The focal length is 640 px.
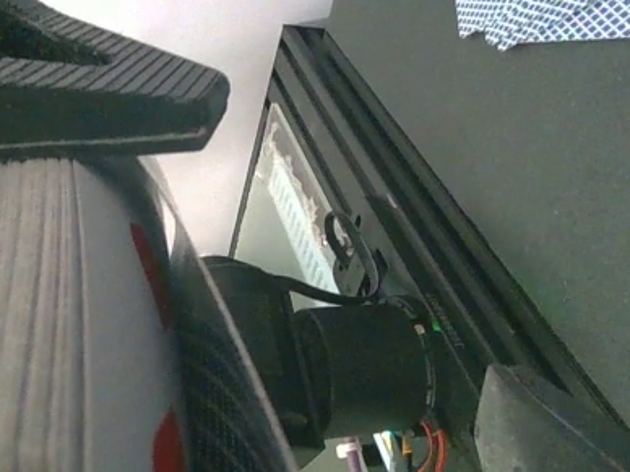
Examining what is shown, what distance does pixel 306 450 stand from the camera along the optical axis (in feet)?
0.912

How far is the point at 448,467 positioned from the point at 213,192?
384mm

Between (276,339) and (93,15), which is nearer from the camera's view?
(276,339)

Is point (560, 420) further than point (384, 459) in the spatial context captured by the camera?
No

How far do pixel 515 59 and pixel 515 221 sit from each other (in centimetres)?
6.9

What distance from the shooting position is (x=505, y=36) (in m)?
0.277

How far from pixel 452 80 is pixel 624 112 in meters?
0.103

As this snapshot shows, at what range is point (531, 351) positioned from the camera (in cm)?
27.8

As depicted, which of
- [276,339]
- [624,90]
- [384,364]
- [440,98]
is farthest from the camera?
[440,98]

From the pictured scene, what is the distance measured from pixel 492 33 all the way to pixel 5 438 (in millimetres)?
279

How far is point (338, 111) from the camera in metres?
0.432

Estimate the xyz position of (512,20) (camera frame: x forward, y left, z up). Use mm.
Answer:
(272, -83, 92)

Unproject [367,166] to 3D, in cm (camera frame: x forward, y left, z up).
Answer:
(39.1, -3.1, 4.3)

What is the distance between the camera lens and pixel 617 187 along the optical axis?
23.3 centimetres

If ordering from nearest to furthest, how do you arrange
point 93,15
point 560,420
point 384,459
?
point 560,420 → point 384,459 → point 93,15

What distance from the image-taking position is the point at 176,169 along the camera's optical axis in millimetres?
597

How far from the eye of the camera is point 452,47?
31.6 cm

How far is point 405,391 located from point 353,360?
1.19 inches

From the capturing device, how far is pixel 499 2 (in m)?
0.279

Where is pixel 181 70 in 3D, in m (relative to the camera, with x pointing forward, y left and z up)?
(0.089, 0.019, 0.024)

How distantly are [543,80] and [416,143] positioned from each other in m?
0.096

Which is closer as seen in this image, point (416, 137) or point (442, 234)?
point (442, 234)

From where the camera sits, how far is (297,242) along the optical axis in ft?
1.672
